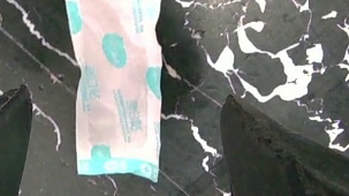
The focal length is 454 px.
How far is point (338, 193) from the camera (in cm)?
6.8
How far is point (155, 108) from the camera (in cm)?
15.9
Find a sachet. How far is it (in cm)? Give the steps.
Location: (114, 67)
Edges: (77, 61), (161, 58)
Size in the image = sqrt((161 - 77)^2 + (61 - 58)^2) = 84 px
True size: about 2.9 cm
Distance = focal length * true size / size in the image = 454 * 2.9 / 84 = 15.7 cm
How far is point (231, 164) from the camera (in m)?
0.132
